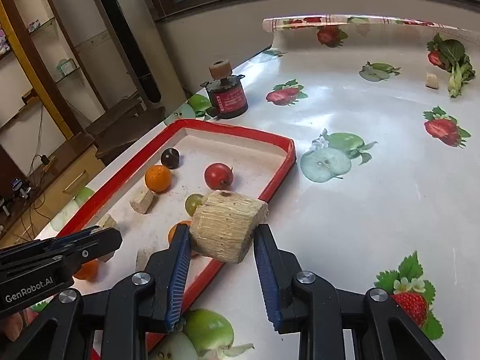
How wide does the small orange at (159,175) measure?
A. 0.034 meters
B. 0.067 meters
A
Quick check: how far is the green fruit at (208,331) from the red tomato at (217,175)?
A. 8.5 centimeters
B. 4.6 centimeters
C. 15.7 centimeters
C
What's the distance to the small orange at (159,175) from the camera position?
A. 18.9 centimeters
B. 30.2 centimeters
B
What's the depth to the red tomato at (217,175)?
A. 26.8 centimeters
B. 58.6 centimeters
A
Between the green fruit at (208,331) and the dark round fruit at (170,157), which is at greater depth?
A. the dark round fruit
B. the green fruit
A
